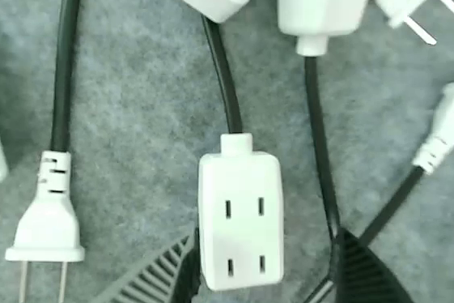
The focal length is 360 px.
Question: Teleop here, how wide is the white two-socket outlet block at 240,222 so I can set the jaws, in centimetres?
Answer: 3.2 centimetres.

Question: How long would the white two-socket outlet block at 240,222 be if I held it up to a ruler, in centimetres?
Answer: 5.7 centimetres.

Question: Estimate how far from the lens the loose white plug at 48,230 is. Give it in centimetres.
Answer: 12.7 centimetres.

